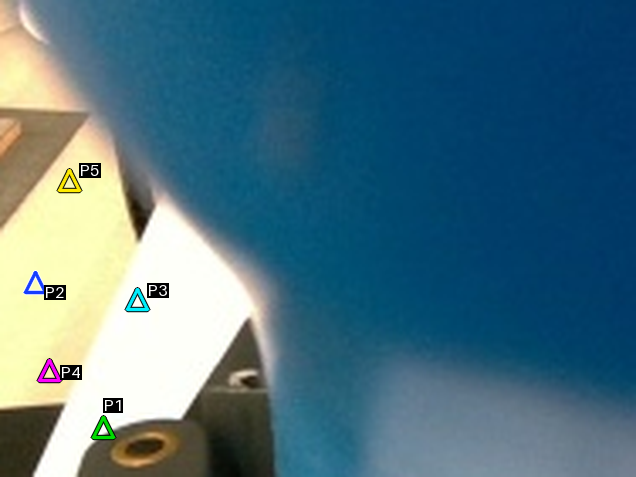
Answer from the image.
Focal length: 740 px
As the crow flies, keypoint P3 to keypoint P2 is 44.4 inches.
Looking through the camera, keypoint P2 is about 52.1 inches away.
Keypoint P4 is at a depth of 45.8 inches.
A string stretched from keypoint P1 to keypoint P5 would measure 55.3 inches.
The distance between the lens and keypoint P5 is 61.4 inches.
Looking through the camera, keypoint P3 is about 10.7 inches away.
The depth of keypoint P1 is 9.0 inches.
